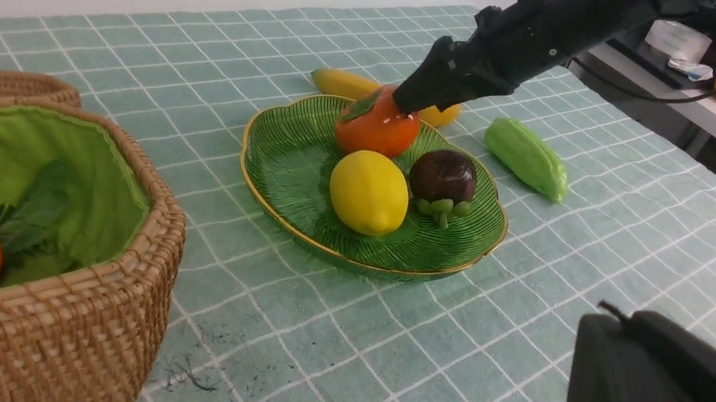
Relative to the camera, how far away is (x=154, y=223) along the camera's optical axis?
34.5 centimetres

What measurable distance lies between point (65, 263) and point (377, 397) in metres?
0.22

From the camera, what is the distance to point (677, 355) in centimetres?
9.8

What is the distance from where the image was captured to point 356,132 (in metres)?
0.61

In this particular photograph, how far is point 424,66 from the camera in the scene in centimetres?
55.0

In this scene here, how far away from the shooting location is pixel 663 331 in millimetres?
105

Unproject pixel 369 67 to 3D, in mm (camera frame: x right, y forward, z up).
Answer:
(15, 879, 180)

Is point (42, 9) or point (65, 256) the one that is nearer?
point (65, 256)

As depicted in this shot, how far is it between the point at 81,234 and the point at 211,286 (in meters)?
0.11

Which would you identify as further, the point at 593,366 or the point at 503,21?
the point at 503,21

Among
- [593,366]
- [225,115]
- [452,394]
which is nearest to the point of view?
[593,366]

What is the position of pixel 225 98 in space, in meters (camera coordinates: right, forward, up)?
(-0.142, 0.706, 0.110)

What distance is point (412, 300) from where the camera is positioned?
20.98 inches

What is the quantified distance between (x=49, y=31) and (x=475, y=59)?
0.47 meters

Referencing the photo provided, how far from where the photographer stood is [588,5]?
466mm

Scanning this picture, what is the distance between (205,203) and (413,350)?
8.39 inches

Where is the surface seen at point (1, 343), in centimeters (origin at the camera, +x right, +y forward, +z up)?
(-15.2, 28.3, -6.1)

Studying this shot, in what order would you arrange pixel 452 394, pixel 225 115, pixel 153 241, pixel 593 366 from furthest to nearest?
pixel 225 115 → pixel 452 394 → pixel 153 241 → pixel 593 366

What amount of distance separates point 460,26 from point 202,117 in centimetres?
60.4

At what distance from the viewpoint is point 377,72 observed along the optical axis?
87.7 cm

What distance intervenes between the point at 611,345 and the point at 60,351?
276 millimetres

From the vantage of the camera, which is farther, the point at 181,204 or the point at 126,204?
the point at 181,204

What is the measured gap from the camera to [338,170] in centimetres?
54.9
